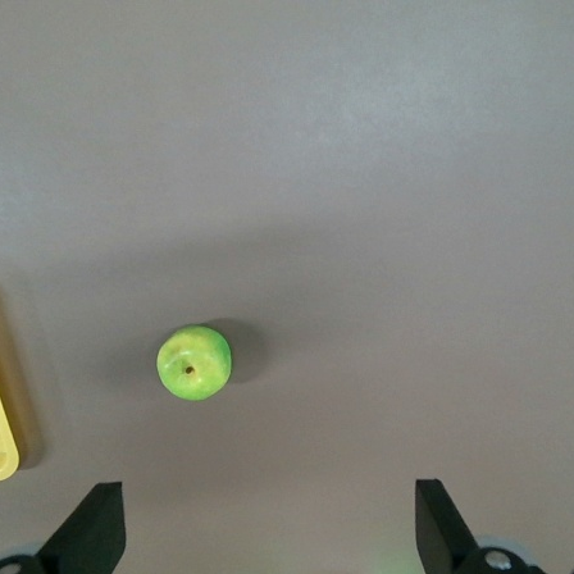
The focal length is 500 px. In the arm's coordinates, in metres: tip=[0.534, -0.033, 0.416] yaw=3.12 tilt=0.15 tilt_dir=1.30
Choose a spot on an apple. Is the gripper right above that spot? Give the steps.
Apple: at (194, 364)
Spot straight below the gripper: (302, 266)
Gap right in the image: about -0.114 m
Gap up in the image: about -0.091 m
Image right, in the arm's axes = (cos(yaw), sin(yaw)) = (cos(3.12), sin(3.12)) = (-1.000, 0.022)
Image up, in the arm's axes = (-sin(yaw), cos(yaw)) = (-0.022, -1.000)
Move = gap right * image right + gap up * image up = -0.114 * (-1.000, 0.022) + (-0.091) * (-0.022, -1.000) = (0.116, 0.088) m
Goal = tip + move = (0.534, -0.033) + (0.116, 0.088) = (0.650, 0.055) m
Distance to move = sqrt(0.116^2 + 0.088^2) = 0.146 m
Lined up (within 0.02 m)? 0.146 >= 0.02, so no
